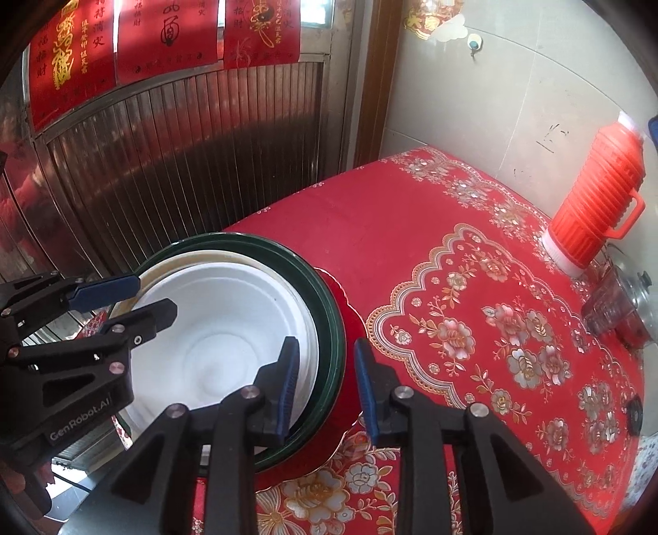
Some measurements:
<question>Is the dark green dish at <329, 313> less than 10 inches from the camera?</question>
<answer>yes</answer>
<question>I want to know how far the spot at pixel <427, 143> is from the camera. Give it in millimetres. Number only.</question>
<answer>614</answer>
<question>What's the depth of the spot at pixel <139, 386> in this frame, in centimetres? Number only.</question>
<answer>12.3</answer>
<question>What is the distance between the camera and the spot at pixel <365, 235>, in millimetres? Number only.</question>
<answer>324</answer>
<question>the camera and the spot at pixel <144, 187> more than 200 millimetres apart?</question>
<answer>yes</answer>
